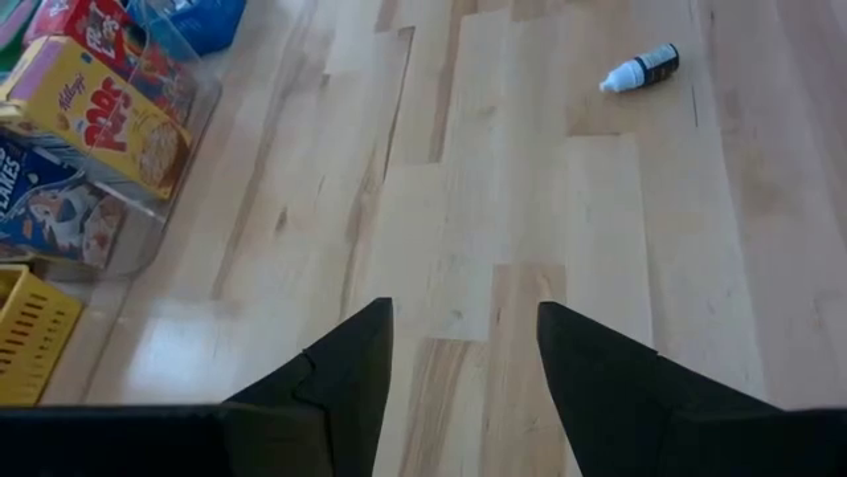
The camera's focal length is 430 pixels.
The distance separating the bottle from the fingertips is 0.250 metres.
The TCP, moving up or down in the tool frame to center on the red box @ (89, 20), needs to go 0.108 metres up.
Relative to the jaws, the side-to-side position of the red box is 0.291 metres left.
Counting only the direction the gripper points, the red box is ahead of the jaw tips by 0.295 metres.
